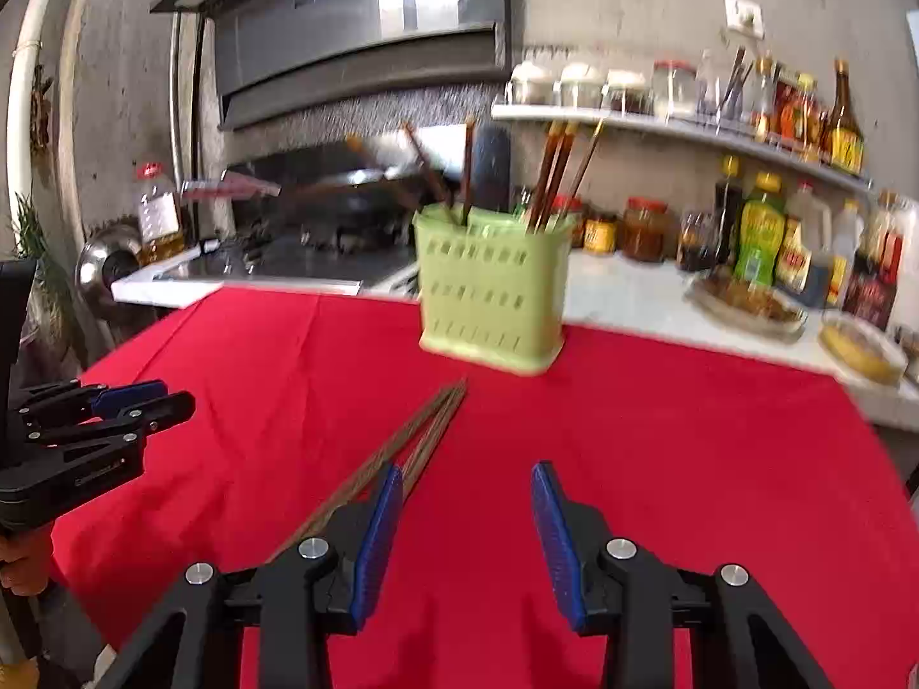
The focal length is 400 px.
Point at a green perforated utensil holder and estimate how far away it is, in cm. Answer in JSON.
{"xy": [493, 282], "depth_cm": 34.2}
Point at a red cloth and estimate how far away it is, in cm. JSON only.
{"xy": [710, 458], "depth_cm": 26.0}
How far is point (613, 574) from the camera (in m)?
0.071
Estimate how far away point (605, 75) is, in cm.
55.0
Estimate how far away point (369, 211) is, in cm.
64.5
